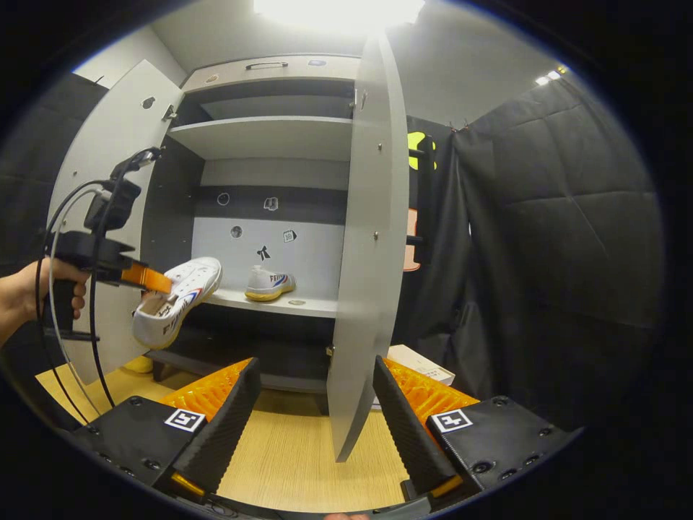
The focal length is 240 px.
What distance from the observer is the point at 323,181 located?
67.5 cm

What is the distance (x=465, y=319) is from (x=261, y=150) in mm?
1134

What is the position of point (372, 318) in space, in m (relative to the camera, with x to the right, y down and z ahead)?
(0.023, 0.056, 0.190)

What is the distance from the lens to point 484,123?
0.775m

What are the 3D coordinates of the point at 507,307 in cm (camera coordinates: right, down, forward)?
(63.5, 19.9, 72.2)

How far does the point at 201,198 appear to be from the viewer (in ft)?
2.055

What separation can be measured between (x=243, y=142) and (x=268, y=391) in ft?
2.538

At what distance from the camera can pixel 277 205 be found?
0.664m

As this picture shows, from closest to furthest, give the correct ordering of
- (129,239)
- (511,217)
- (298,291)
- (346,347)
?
1. (346,347)
2. (129,239)
3. (298,291)
4. (511,217)

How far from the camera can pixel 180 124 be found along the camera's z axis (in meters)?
0.387

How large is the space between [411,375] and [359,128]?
0.393 metres

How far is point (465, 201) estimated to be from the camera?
100.1 cm

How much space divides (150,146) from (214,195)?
0.323 metres

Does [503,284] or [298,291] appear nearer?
[298,291]

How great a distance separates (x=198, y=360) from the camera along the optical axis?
1.333 ft

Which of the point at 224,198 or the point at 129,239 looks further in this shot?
the point at 224,198

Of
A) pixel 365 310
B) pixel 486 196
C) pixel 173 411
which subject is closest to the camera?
pixel 173 411

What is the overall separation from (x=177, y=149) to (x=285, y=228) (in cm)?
43.2

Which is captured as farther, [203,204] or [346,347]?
[203,204]

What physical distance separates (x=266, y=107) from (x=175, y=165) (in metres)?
0.332

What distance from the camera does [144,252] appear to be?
0.386 metres

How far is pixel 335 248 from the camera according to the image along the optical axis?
69.5 centimetres

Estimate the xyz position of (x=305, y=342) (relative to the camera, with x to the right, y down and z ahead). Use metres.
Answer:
(-0.114, 0.273, 0.627)
